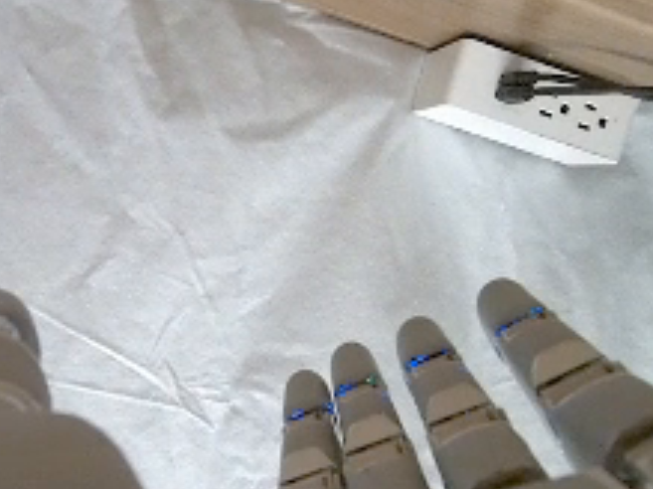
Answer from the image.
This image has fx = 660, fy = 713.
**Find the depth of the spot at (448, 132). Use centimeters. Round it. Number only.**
57

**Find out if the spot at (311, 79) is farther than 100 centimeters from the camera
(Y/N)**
N

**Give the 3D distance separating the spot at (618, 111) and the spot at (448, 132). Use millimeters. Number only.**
116

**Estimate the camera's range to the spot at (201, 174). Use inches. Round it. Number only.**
21

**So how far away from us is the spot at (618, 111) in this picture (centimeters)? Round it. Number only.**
53

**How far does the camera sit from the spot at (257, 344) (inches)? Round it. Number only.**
21

